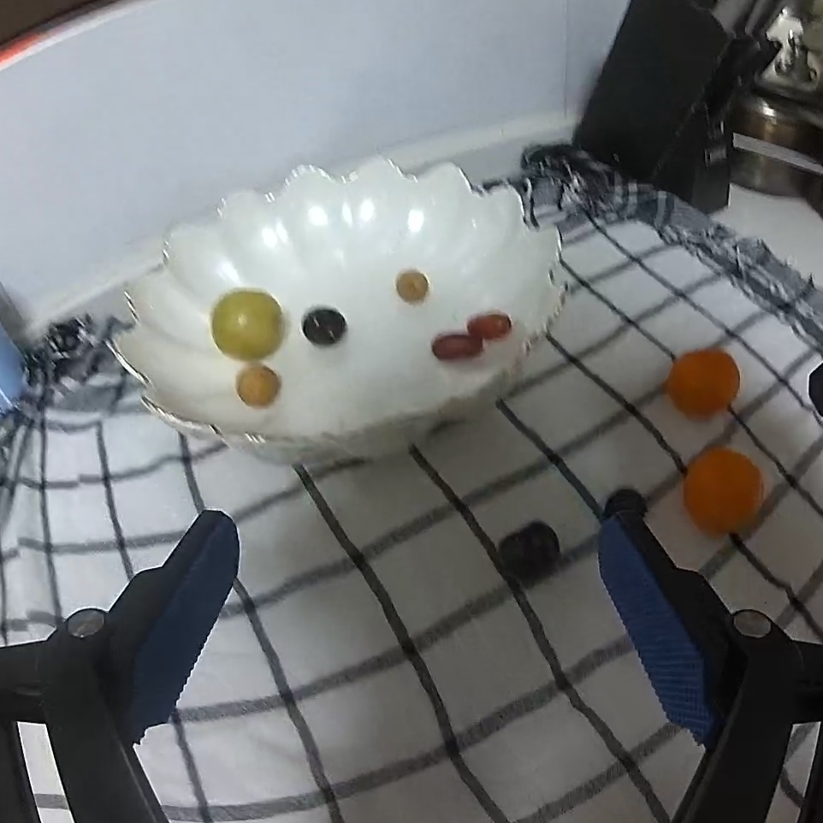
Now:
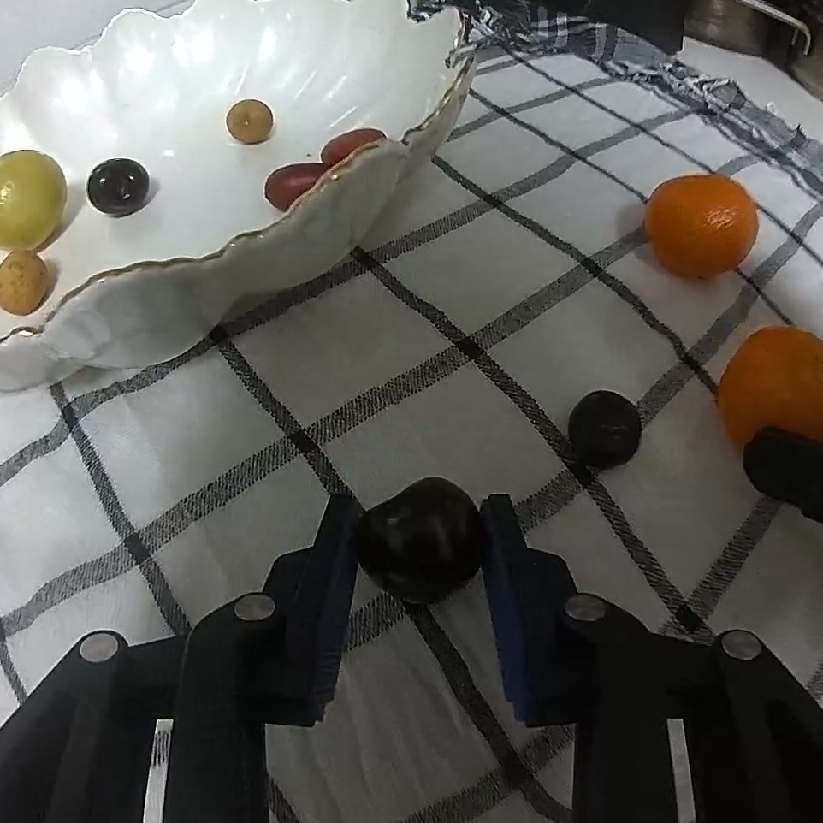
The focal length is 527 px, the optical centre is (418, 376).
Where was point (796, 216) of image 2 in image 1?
[786, 362]
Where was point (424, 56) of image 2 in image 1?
[534, 261]
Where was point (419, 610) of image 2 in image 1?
[518, 590]
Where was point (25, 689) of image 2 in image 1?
[273, 648]
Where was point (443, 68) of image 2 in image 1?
[549, 278]
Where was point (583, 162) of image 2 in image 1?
[636, 328]
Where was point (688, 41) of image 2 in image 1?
[735, 193]
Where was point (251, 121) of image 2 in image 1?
[415, 288]
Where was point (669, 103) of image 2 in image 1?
[708, 267]
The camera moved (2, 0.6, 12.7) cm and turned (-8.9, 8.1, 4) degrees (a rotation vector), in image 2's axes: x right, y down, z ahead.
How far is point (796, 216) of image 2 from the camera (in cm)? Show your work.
In image 1: (786, 362)
Lens distortion: too large to triangulate
Depth ≈ 21.6 cm
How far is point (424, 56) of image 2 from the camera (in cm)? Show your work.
In image 1: (534, 261)
Lens distortion: too large to triangulate
Depth ≈ 18.6 cm
